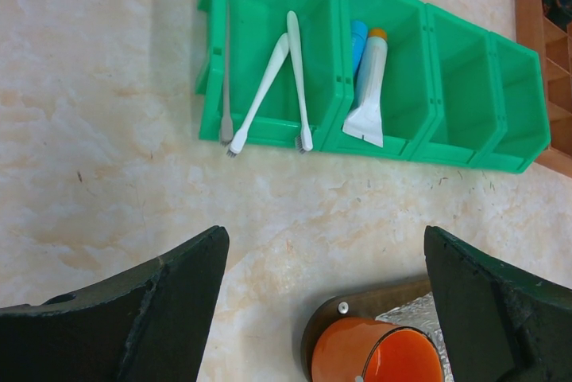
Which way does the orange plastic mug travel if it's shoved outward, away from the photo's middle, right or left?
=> right
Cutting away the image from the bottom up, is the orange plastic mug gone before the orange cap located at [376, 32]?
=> yes
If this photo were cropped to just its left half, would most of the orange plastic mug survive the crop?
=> no
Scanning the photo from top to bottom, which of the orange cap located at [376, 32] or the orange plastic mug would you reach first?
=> the orange cap
